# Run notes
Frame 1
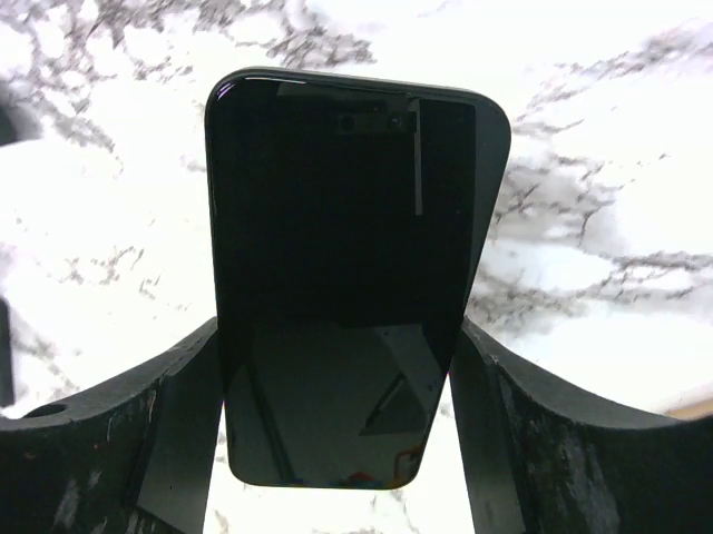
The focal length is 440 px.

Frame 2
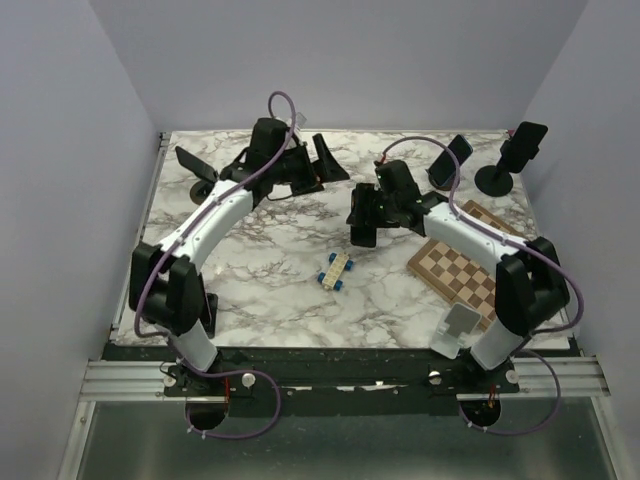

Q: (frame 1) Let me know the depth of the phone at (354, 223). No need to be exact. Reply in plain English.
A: In camera coordinates, the phone at (354, 223) has a depth of 11 cm.
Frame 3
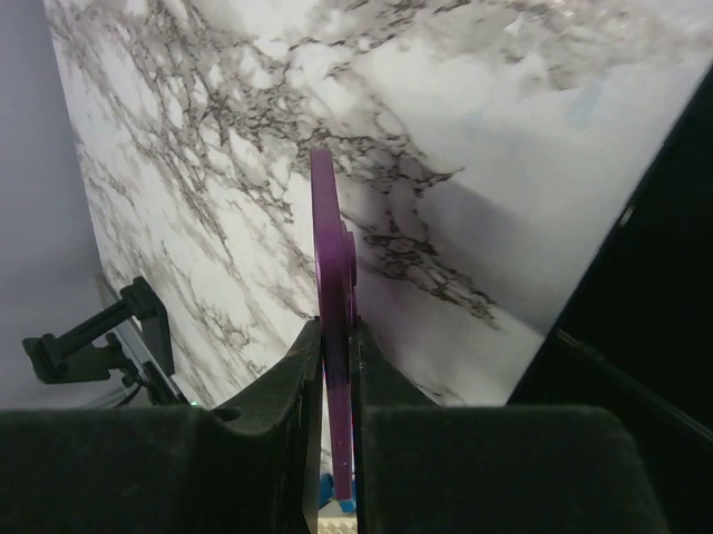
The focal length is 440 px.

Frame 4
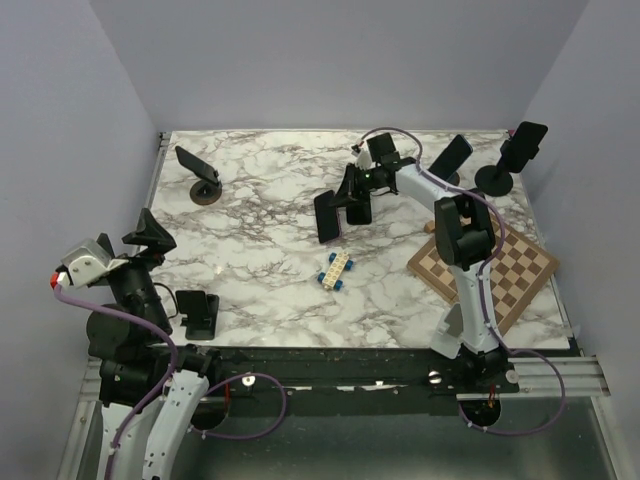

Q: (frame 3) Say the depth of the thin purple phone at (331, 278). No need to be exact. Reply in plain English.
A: Looking through the camera, the thin purple phone at (331, 278) is about 11 cm away.
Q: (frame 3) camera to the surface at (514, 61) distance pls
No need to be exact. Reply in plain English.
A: Relative to the camera, the surface at (514, 61) sits at a depth of 12 cm.
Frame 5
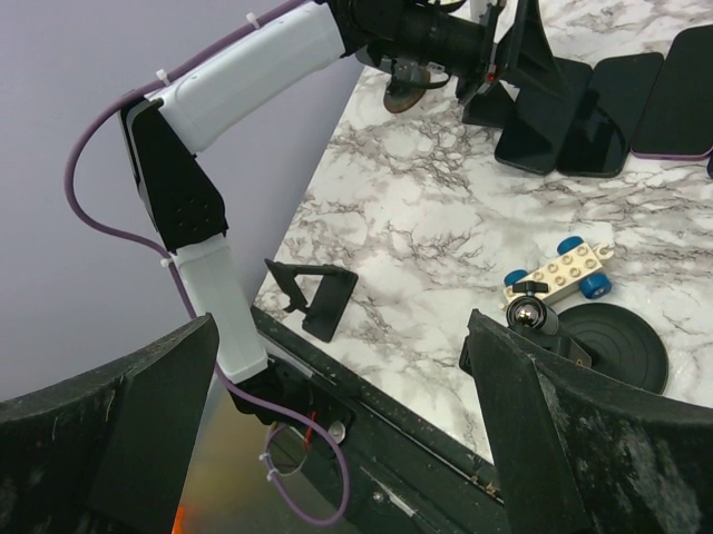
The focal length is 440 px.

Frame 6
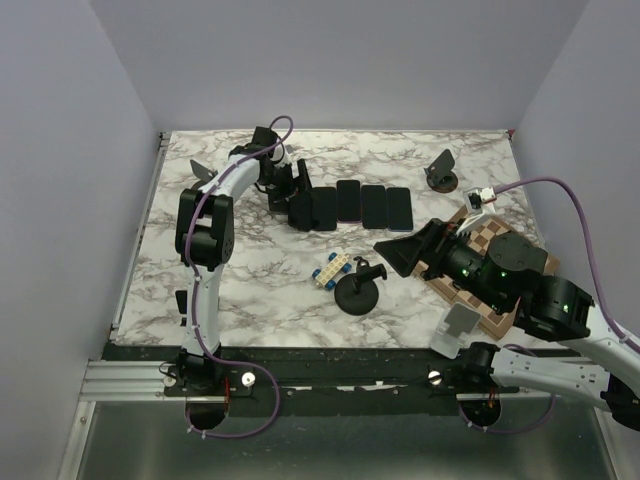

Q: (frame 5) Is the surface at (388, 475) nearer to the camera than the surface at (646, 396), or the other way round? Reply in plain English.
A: The nearer to the camera, of the surface at (646, 396) and the surface at (388, 475), is the surface at (646, 396).
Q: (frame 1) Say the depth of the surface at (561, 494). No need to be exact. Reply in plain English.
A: The depth of the surface at (561, 494) is 7 cm.
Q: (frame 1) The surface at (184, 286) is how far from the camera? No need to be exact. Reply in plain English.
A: The surface at (184, 286) is at a depth of 32 cm.
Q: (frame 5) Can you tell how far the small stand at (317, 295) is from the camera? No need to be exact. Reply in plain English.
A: The range from the camera to the small stand at (317, 295) is 70 cm.
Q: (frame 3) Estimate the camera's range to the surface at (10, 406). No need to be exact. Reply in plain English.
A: Seen from the camera, the surface at (10, 406) lies at a depth of 72 cm.
